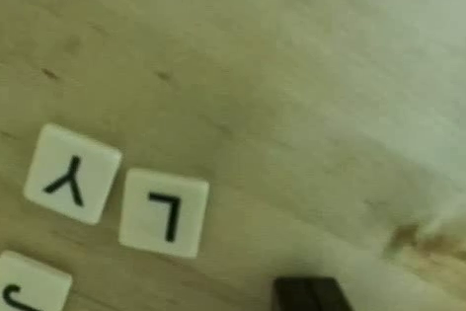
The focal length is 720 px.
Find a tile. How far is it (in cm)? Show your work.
Location: (75, 162)
Edge pixels: (33, 159), (111, 190)
Size in pixels = √((111 − 33)² + (190 − 159)²) = 84 px
Actual size ≈ 1.9 cm
Depth = focal length × actual size / size in pixels = 720 × 1.9 / 84 = 16.3 cm
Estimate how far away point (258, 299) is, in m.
0.176
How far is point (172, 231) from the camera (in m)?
0.168
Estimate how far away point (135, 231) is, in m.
0.169
